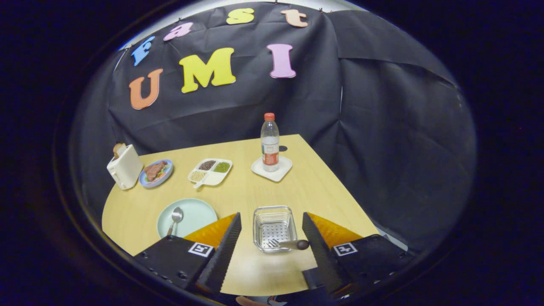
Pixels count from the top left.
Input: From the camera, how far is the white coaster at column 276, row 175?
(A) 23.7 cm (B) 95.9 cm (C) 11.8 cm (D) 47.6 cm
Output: (D) 47.6 cm
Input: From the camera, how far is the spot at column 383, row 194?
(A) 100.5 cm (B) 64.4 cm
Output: (B) 64.4 cm
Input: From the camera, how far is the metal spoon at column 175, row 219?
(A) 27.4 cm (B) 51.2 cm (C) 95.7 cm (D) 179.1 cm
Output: (A) 27.4 cm
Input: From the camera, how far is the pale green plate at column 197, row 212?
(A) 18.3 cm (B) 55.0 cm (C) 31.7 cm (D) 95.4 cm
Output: (C) 31.7 cm
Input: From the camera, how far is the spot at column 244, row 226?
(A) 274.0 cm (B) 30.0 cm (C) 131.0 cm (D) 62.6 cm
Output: (B) 30.0 cm
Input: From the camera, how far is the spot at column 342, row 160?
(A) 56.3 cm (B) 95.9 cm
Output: (B) 95.9 cm
